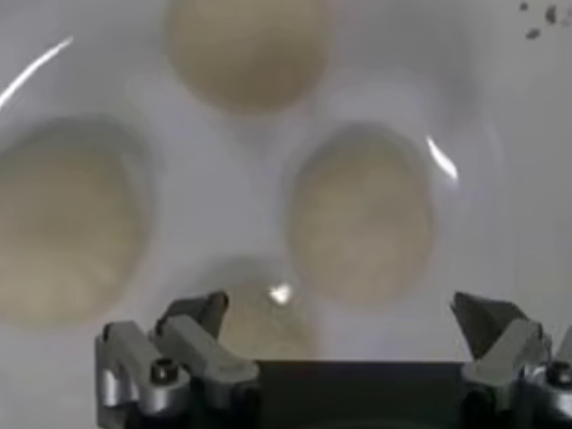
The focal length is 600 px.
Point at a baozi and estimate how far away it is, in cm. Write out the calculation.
Position in the image: (52, 225)
Opposite edges: (50, 123), (50, 329)
Apparent span = 329 - 123 = 206 px
Physical span ≈ 9.9 cm
Depth = focal length * physical span / apparent span = 600 * 9.9 / 206 = 28.8 cm
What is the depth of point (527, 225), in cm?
35.5
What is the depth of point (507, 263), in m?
0.341
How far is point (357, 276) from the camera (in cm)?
32.4
